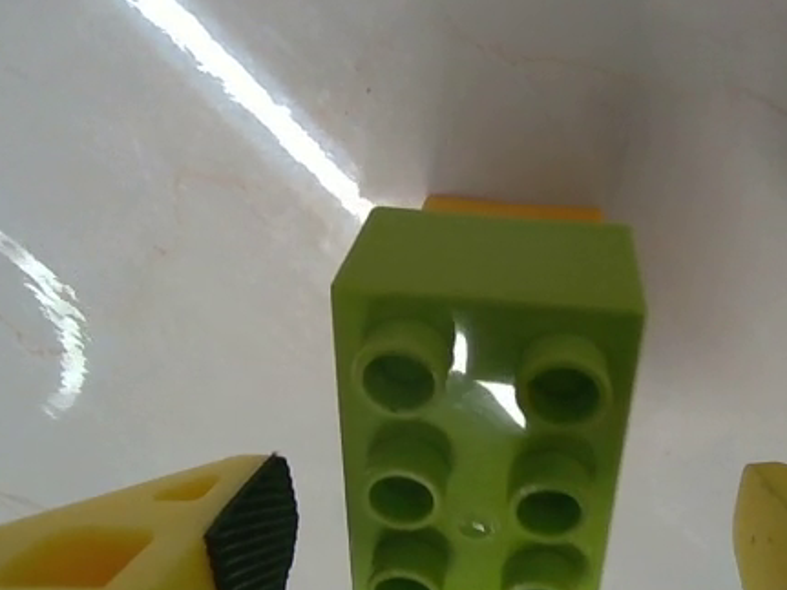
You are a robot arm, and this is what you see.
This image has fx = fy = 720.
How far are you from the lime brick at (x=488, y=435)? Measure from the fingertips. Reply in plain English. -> The lime brick at (x=488, y=435) sits 0.021 metres from the gripper's fingertips.
